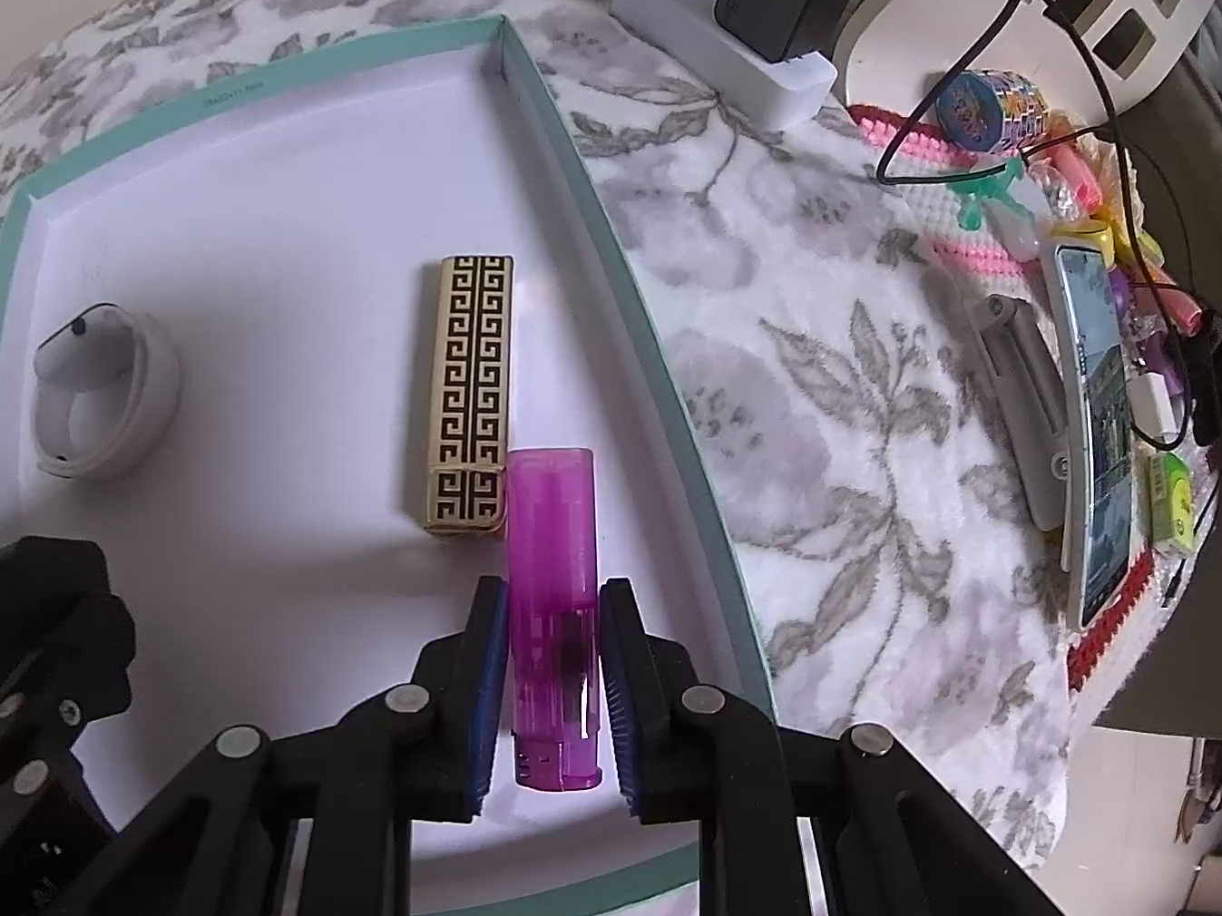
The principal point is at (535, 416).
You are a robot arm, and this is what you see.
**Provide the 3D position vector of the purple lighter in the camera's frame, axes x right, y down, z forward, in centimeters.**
[0.1, 3.3, 11.2]

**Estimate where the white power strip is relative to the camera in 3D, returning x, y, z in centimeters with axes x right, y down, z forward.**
[7.7, -18.3, 19.2]

